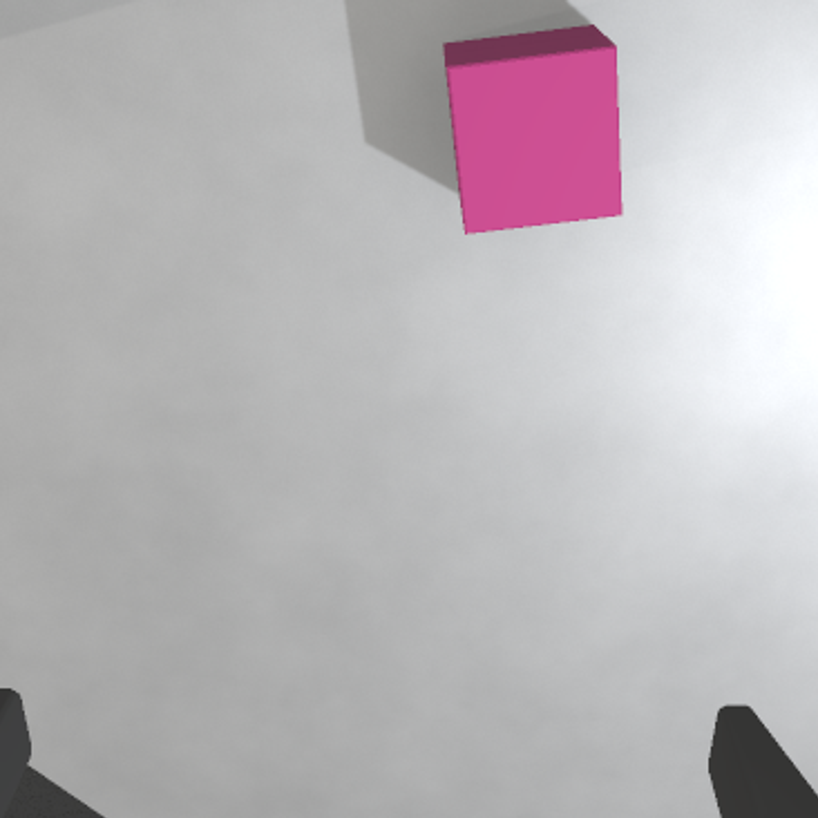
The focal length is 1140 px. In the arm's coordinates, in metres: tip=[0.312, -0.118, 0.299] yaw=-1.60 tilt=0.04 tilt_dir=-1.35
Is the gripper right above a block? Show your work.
Block: at (535, 128)
Going straight down, the gripper lands at: (392, 253)
Gap right in the picture ≈ 0.040 m
Gap up in the picture ≈ 0.049 m
Picture right, in the arm's axes = (cos(yaw), sin(yaw)) = (cos(-1.60), sin(-1.60)) = (-0.029, -1.000)
Picture up, in the arm's axes = (-sin(yaw), cos(yaw)) = (1.000, -0.029)
Move = gap right · picture right + gap up · picture up = 0.040 · (-0.029, -1.000) + 0.049 · (1.000, -0.029) = (0.048, -0.041) m
Goal = tip + move = (0.312, -0.118) + (0.048, -0.041) = (0.360, -0.159) m
Length of the move = √(0.048² + (-0.041)²) = 0.063 m
Lined up (within 0.02 m)? 0.063 ≥ 0.02, so no
